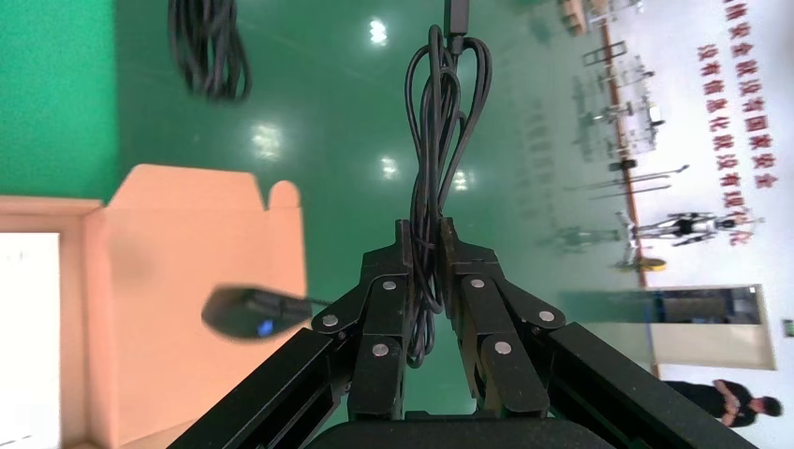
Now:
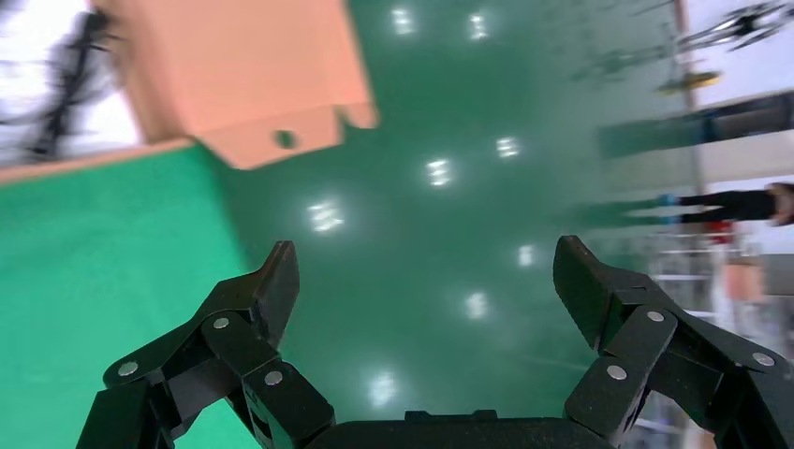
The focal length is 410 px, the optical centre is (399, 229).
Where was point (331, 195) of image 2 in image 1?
out of view
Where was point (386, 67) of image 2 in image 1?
hidden
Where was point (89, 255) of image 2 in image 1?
out of view
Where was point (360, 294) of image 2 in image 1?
out of view
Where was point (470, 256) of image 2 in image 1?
out of view
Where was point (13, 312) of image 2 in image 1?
out of view
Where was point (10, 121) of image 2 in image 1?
out of view
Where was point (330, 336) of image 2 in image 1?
out of view
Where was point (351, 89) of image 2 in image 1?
hidden
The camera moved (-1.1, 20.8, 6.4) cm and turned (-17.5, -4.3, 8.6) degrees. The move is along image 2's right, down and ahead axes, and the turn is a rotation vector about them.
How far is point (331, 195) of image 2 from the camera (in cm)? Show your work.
Same point in image 1: out of view, so can't triangulate
Depth by eye ≈ 56.1 cm
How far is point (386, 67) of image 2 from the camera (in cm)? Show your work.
Same point in image 1: hidden, so can't triangulate
Depth by eye ≈ 63.7 cm
